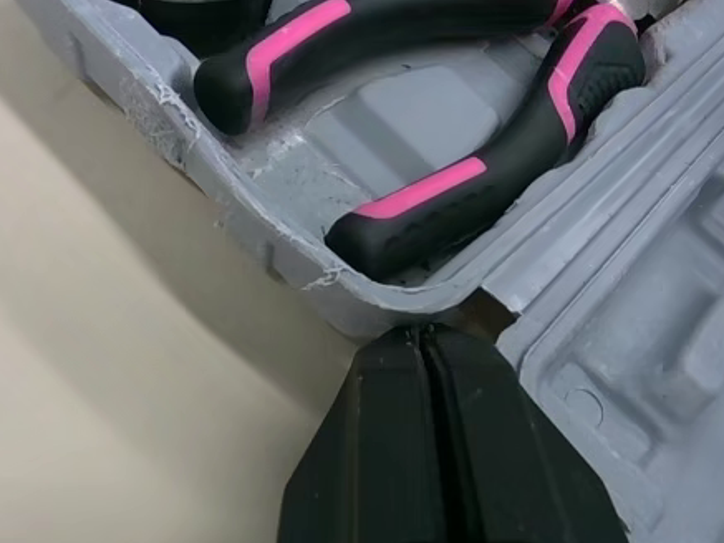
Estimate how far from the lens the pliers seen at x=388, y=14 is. approx. 130 millimeters
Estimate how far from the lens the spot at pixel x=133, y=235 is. approx. 116 millimeters
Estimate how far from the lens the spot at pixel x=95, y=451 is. approx. 96 millimeters
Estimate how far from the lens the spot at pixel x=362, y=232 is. approx. 106 millimeters
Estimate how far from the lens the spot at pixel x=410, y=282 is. approx. 116 millimeters
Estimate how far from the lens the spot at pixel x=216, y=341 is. approx. 109 millimeters
